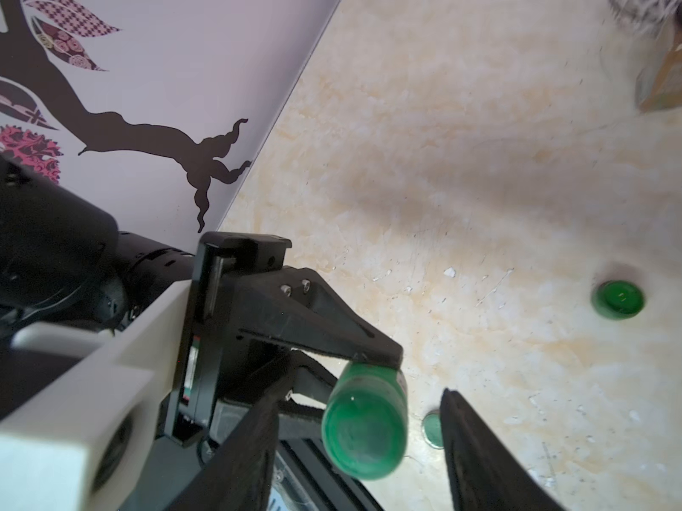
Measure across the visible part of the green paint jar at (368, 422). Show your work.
Actual size ≈ 3.1 cm
Edge pixels: (323, 416), (407, 427)
Apparent size = √((407 - 323)² + (427 - 416)²) = 85 px
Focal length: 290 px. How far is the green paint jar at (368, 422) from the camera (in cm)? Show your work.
Depth = focal length · actual size / apparent size = 290 · 3.1 / 85 = 10.6 cm
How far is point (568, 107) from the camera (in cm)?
34.0
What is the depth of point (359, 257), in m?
0.421
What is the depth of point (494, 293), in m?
0.329
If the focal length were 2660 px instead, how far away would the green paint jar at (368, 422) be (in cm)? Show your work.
Depth = focal length · actual size / apparent size = 2660 · 3.1 / 85 = 97.0 cm
